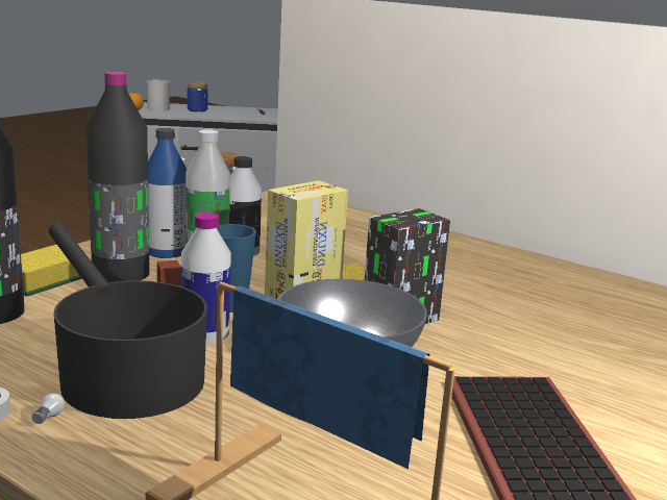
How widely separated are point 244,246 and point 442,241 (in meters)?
0.275

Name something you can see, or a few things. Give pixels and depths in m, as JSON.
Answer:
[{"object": "box", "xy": [304, 234], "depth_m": 1.139}]

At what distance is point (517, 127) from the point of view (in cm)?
147.4

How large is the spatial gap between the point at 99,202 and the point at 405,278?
1.527ft

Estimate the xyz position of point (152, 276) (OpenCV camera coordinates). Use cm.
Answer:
(-28.3, 4.2, 128.9)

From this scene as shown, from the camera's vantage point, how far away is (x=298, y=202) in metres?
1.113

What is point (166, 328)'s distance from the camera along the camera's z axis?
1031mm

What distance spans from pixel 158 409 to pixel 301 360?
0.895 ft

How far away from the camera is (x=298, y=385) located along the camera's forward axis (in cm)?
70.9

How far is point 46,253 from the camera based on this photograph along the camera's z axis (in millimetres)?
1247

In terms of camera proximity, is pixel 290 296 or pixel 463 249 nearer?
pixel 290 296

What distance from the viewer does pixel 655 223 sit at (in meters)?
1.373

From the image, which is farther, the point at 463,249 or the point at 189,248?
the point at 463,249

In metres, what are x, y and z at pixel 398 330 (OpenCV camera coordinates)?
(0.086, 0.106, 1.086)

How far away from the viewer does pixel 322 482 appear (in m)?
0.806

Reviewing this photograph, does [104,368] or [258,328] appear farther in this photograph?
[104,368]

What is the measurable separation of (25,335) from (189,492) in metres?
0.420

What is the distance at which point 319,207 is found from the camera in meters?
1.144
